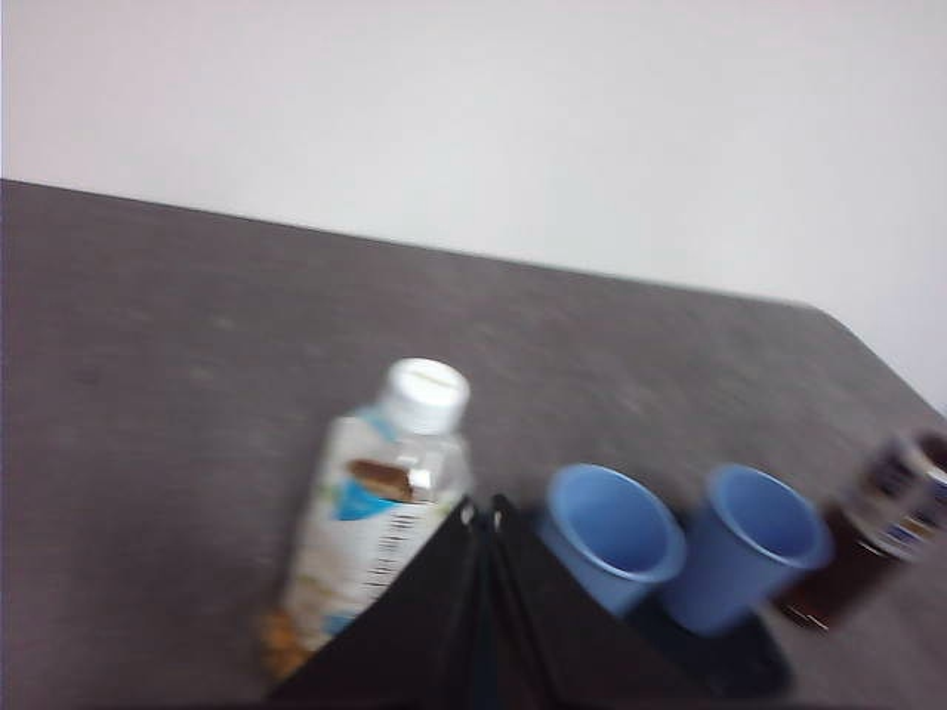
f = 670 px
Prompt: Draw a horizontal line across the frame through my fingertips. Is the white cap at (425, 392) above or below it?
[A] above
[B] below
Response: A

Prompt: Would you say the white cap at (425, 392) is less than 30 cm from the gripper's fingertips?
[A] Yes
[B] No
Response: A

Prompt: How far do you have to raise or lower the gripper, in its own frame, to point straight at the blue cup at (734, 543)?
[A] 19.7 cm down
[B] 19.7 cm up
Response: A

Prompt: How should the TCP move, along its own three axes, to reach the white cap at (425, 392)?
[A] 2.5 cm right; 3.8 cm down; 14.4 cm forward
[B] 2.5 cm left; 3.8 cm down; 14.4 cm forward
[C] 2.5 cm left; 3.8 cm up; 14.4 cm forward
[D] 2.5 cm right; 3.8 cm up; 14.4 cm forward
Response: B

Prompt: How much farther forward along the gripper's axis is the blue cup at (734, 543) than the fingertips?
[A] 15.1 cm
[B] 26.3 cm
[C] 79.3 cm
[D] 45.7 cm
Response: B

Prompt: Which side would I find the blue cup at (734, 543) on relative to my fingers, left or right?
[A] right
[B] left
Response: A

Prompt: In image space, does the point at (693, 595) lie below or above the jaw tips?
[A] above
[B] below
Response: B

